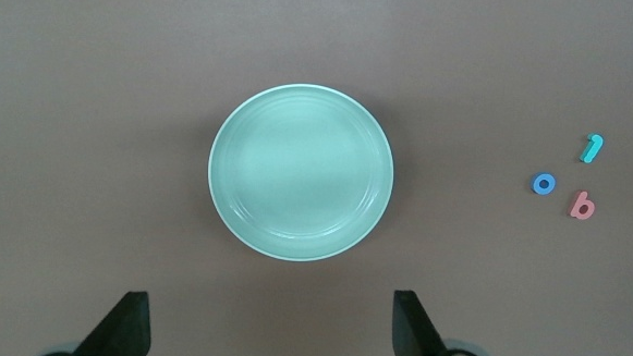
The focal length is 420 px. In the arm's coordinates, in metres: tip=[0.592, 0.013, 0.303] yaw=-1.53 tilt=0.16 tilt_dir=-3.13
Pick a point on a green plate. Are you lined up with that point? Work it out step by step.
Green plate: at (302, 170)
Where the gripper would land: (290, 130)
Gap right in the picture ≈ 0.012 m
Gap up in the picture ≈ -0.046 m
Picture right, in the arm's axes = (cos(yaw), sin(yaw)) = (cos(-1.53), sin(-1.53)) = (0.041, -0.999)
Picture up, in the arm's axes = (-sin(yaw), cos(yaw)) = (0.999, 0.041)
Move = gap right × picture right + gap up × picture up = 0.012 × (0.041, -0.999) + (-0.046) × (0.999, 0.041) = (-0.045, -0.014) m
Target = tip + move = (0.592, 0.013) + (-0.045, -0.014) = (0.547, -0.001) m
Distance to move = √((-0.045)² + (-0.014)²) = 0.047 m
Lined up (within 0.02 m)? 0.047 ≥ 0.02, so no
